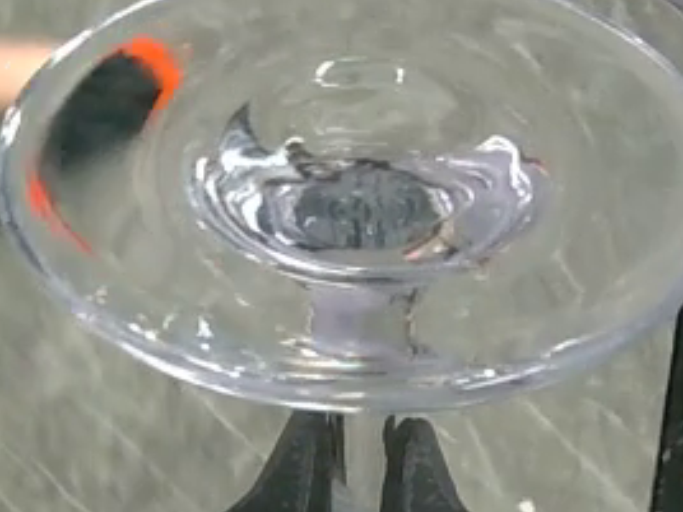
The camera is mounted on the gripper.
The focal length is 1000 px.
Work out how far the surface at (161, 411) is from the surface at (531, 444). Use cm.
19.5 cm

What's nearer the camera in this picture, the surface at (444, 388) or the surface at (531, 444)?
the surface at (444, 388)

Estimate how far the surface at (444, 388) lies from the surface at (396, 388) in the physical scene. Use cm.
0.6 cm

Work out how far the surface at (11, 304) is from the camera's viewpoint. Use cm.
45.3 cm

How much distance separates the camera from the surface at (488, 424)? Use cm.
51.5 cm

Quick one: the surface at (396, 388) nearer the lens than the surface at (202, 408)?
yep

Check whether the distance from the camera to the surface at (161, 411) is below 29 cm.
nope

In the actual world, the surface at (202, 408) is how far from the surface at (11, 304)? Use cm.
9.6 cm

